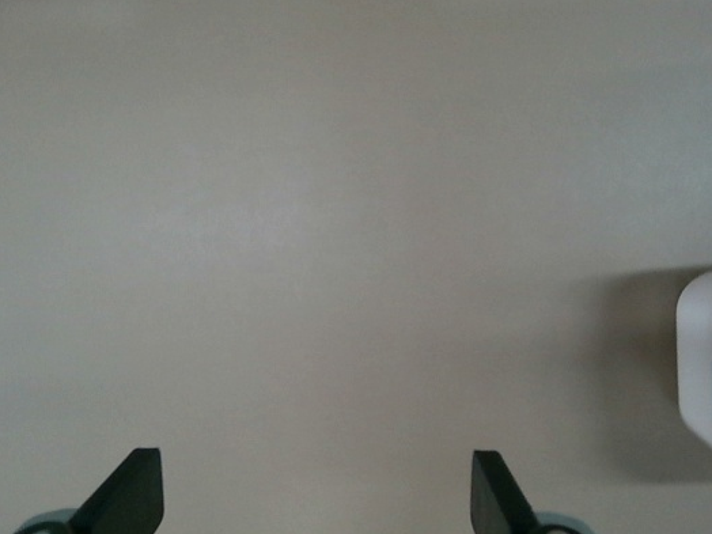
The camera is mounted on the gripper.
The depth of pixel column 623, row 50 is 23.6 inches.
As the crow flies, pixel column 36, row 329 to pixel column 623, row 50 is 31.3 inches.
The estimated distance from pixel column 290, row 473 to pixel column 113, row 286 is 12.9 inches.
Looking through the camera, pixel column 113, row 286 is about 26.2 inches away.
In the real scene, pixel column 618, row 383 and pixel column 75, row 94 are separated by 29.5 inches, point to point.
